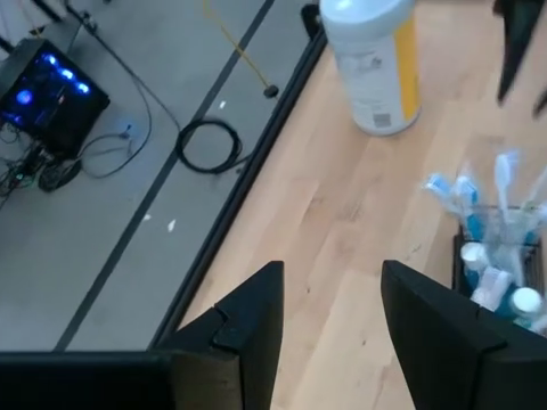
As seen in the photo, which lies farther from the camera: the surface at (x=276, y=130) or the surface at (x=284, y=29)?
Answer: The surface at (x=284, y=29)
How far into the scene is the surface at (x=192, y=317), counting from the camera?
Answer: ~2 ft
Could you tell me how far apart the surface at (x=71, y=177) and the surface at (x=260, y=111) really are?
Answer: ~4 ft
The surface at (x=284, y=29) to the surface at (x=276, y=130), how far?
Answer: ~6 ft
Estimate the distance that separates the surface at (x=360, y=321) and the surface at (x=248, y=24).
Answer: ~7 ft
